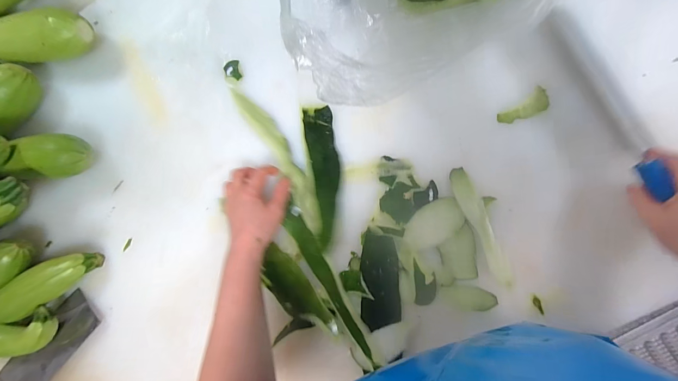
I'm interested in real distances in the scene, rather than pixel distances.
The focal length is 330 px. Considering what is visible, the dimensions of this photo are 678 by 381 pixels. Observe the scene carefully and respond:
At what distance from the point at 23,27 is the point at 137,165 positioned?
9.21 inches

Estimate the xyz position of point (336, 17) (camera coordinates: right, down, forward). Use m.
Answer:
(-0.003, -0.156, 0.296)

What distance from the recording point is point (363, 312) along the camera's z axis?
0.443m

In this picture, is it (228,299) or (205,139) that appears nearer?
(228,299)

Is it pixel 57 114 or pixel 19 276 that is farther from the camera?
pixel 57 114

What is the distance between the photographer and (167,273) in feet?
1.606

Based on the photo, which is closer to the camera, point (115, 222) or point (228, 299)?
point (228, 299)

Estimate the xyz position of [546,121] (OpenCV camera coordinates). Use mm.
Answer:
(270, -91, 428)

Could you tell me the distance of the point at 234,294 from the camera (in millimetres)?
376

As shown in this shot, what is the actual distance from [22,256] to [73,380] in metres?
0.205

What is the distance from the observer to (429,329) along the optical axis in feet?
1.409

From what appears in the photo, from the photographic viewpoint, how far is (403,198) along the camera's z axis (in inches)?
17.45

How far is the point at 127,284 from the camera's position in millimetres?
498

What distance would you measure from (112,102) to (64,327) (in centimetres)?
35.4

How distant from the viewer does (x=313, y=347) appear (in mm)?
460

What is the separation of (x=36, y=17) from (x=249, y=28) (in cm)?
28.0

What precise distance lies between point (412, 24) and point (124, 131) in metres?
0.449

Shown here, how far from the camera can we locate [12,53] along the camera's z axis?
49.9cm

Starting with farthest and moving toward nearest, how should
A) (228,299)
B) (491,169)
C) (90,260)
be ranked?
1. (90,260)
2. (491,169)
3. (228,299)

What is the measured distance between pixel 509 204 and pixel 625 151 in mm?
142

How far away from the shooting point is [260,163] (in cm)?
47.4

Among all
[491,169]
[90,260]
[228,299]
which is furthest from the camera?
[90,260]

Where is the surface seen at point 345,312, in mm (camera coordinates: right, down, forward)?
(8, 165, 444)
